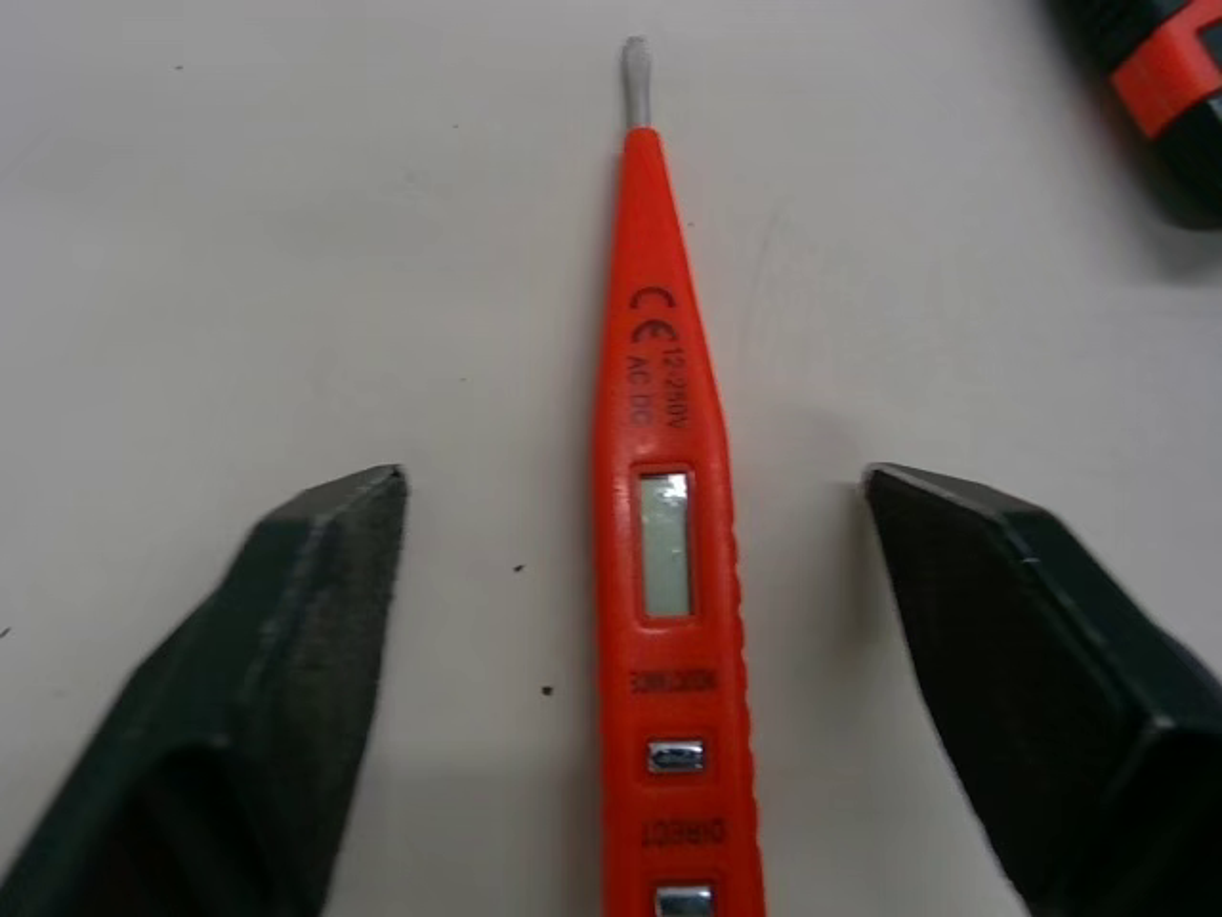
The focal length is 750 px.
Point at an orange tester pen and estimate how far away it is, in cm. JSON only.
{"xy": [680, 851], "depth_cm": 8.0}
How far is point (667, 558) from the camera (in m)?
0.09
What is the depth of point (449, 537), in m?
0.10
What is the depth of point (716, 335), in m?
0.11
